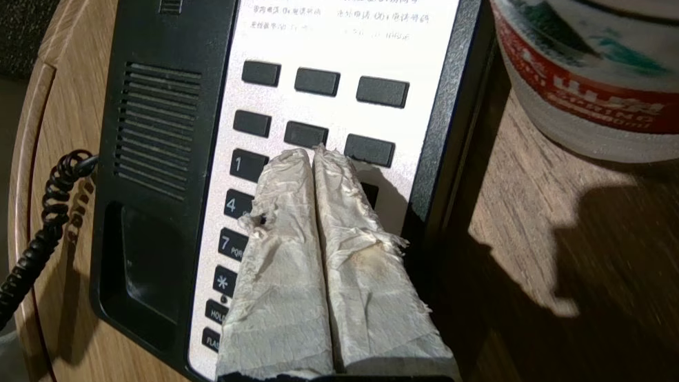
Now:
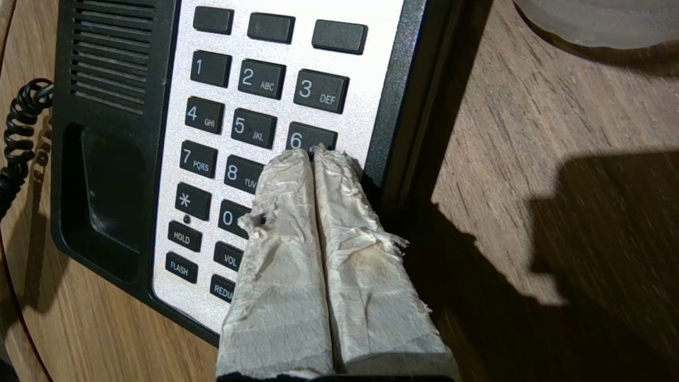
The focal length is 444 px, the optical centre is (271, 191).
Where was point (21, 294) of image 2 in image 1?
[52, 349]
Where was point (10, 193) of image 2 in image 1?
[45, 254]
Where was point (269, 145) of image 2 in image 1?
hidden
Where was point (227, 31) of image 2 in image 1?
[265, 135]
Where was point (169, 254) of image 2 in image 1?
[206, 331]
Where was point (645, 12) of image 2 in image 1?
[642, 150]
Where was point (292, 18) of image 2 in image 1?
[326, 129]
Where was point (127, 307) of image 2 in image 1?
[158, 367]
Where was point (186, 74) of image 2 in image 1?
[225, 168]
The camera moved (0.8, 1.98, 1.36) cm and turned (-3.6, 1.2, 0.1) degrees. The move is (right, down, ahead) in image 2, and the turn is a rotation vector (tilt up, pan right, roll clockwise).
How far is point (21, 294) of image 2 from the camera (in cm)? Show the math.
Same point in image 1: (52, 349)
Lens distortion: small
Corrected for the turn = (52, 349) rotated by (3.6, -1.2, -0.1) degrees = (45, 320)
Shift in y = 320 - 294 = 26 px
Pixels from centre = 320 - 191 = 129 px
Depth = (focal length * move down - pixels from centre * move ahead) / shift = (444 * 1.98 - 129 * 1.36) / 26 = (879.12 - 175.44) / 26 = 703.68 / 26 = 27.1 cm
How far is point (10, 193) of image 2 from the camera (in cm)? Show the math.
Same point in image 1: (45, 254)
Lens distortion: small
Corrected for the turn = (45, 254) rotated by (3.6, -1.2, -0.1) degrees = (35, 227)
Shift in y = 227 - 193 = 34 px
Pixels from centre = 227 - 191 = 36 px
Depth = (focal length * move down - pixels from centre * move ahead) / shift = (444 * 1.98 - 36 * 1.36) / 34 = (879.12 - 48.96) / 34 = 830.16 / 34 = 24.4 cm
